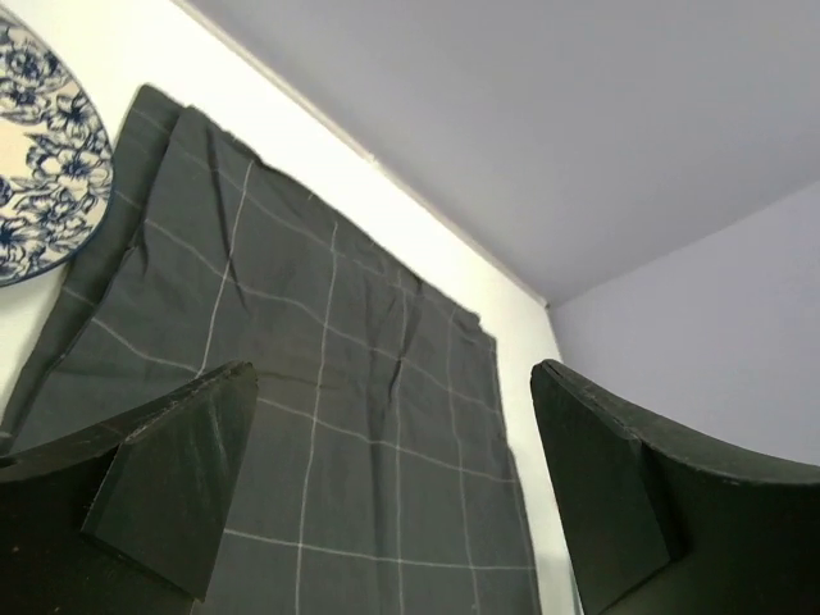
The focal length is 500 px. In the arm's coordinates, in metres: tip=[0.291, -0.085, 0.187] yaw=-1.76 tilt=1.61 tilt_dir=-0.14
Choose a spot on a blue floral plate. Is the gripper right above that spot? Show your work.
Blue floral plate: at (55, 146)
Where the gripper would land: (112, 518)
Gap right in the picture ≈ -0.114 m
Gap up in the picture ≈ 0.185 m
Picture right, in the arm's axes = (cos(yaw), sin(yaw)) = (cos(-1.76), sin(-1.76)) = (-0.188, -0.982)
Picture up, in the arm's axes = (-sin(yaw), cos(yaw)) = (0.982, -0.188)
Move = gap right × picture right + gap up × picture up = -0.114 × (-0.188, -0.982) + 0.185 × (0.982, -0.188) = (0.203, 0.077) m
Target = tip + move = (0.291, -0.085) + (0.203, 0.077) = (0.494, -0.008) m
Distance to move = √(0.203² + 0.077²) = 0.217 m
Lined up (within 0.02 m)? 0.217 ≥ 0.02, so no
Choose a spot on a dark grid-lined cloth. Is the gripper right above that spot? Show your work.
Dark grid-lined cloth: at (379, 505)
Where the gripper would land: (112, 518)
Gap right in the picture ≈ 0.188 m
Gap up in the picture ≈ 0.066 m
Picture right, in the arm's axes = (cos(yaw), sin(yaw)) = (cos(-1.76), sin(-1.76)) = (-0.188, -0.982)
Picture up, in the arm's axes = (-sin(yaw), cos(yaw)) = (0.982, -0.188)
Move = gap right × picture right + gap up × picture up = 0.188 × (-0.188, -0.982) + 0.066 × (0.982, -0.188) = (0.029, -0.197) m
Target = tip + move = (0.291, -0.085) + (0.029, -0.197) = (0.320, -0.282) m
Distance to move = √(0.029² + (-0.197)²) = 0.199 m
Lined up (within 0.02 m)? 0.199 ≥ 0.02, so no
